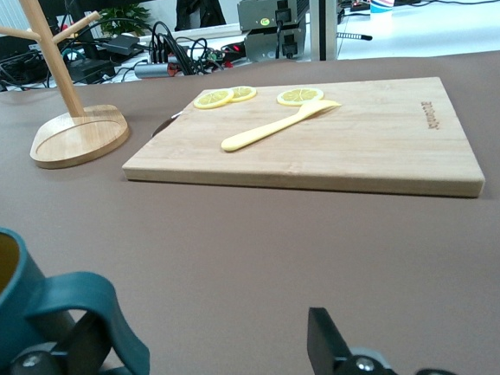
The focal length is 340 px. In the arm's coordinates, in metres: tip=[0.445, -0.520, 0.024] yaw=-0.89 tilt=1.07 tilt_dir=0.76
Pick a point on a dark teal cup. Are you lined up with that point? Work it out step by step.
Dark teal cup: at (9, 309)
Spot straight below the gripper: (222, 361)
Error right in the picture: about -0.058 m
Error up in the picture: about -0.027 m, after correcting for the viewing angle (in raw pixels, the point is above the landing spot)
Picture right, in the arm's axes = (cos(yaw), sin(yaw)) = (cos(-0.89), sin(-0.89)) = (0.629, -0.777)
Picture up, in the arm's axes = (-sin(yaw), cos(yaw)) = (0.777, 0.629)
Move = error right * picture right + error up * picture up = -0.058 * (0.629, -0.777) + (-0.027) * (0.777, 0.629) = (-0.057, 0.028) m
Target = tip + move = (0.445, -0.520) + (-0.057, 0.028) = (0.388, -0.492) m
Distance to move = sqrt((-0.057)^2 + 0.028^2) = 0.064 m
Lined up (within 0.02 m)? 0.064 >= 0.02, so no
